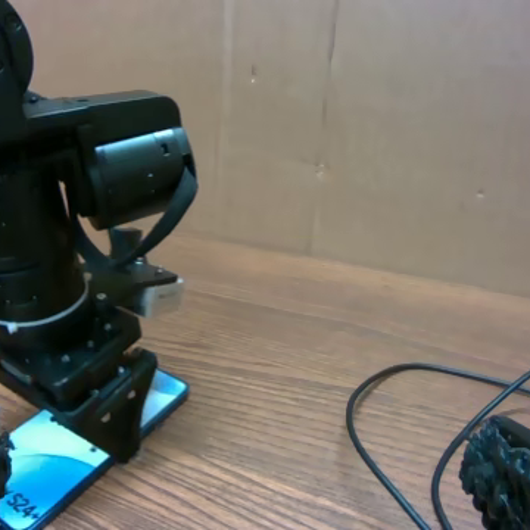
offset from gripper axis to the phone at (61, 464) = 12 centimetres to the left, 17 centimetres down
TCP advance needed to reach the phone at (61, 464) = 15 centimetres
